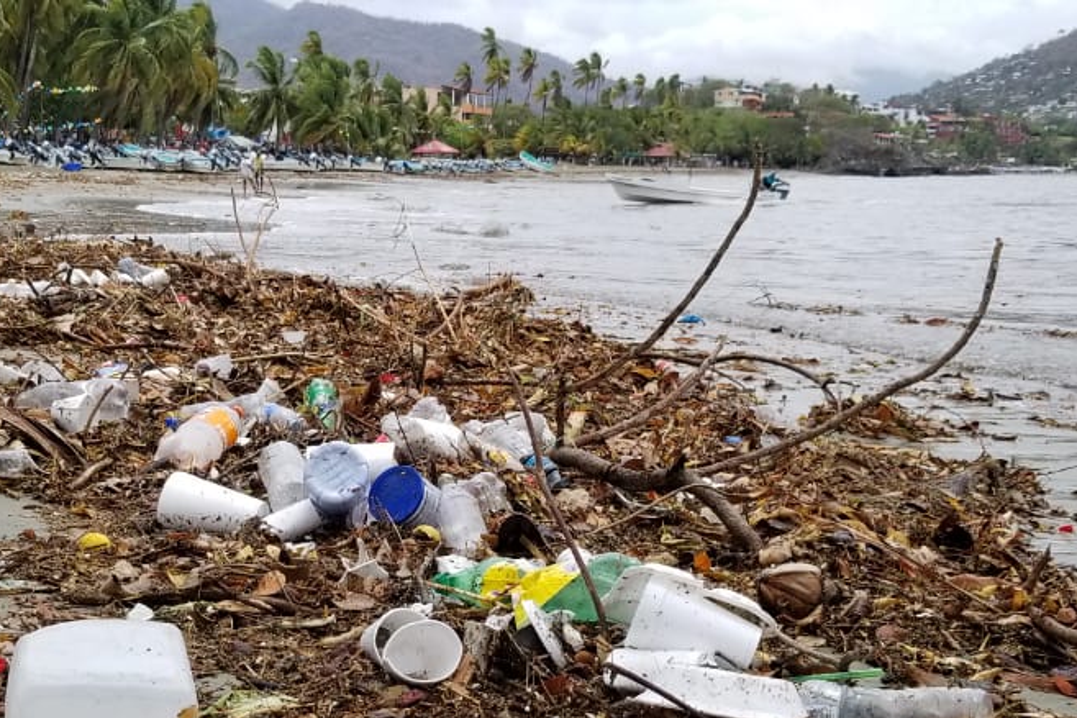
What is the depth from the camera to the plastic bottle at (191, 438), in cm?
493.4
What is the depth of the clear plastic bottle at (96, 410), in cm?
541.0
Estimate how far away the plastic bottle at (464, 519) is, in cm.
433.6
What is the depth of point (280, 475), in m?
4.609
